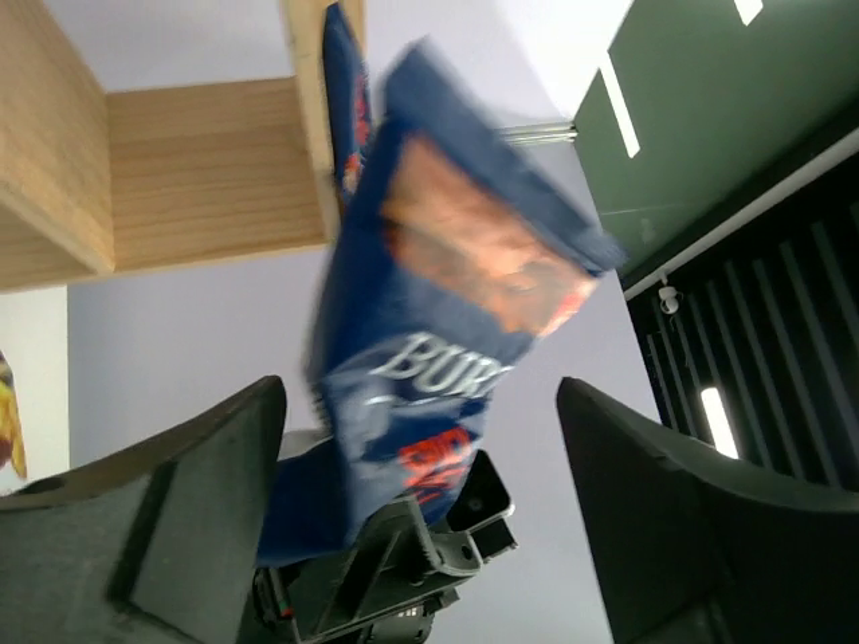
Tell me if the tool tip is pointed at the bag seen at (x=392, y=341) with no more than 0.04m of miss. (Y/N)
Y
